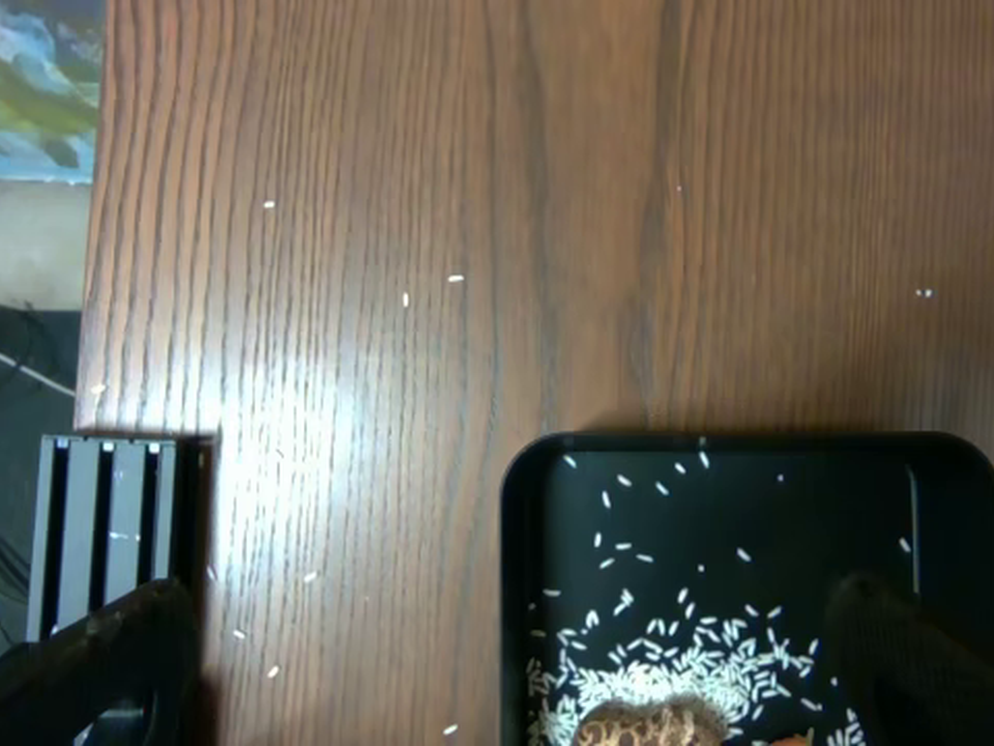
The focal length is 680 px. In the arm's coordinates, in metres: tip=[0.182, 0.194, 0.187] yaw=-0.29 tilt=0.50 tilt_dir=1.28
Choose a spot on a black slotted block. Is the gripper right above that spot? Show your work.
Black slotted block: pixel (117, 517)
Where the gripper would land: (510, 482)
Offset right in the picture ≈ -0.168 m
Offset up in the picture ≈ -0.019 m
Picture right, in the arm's axes = (cos(yaw), sin(yaw)) = (cos(-0.29), sin(-0.29)) = (0.958, -0.286)
Picture up, in the arm's axes = (-sin(yaw), cos(yaw)) = (0.286, 0.958)
Move = offset right * picture right + offset up * picture up = -0.168 * (0.958, -0.286) + (-0.019) * (0.286, 0.958) = (-0.166, 0.030) m
Target = tip + move = (0.182, 0.194) + (-0.166, 0.030) = (0.016, 0.224) m
Length of the move = sqrt((-0.166)^2 + 0.030^2) = 0.169 m
Lined up (within 0.02 m)? 0.169 >= 0.02, so no
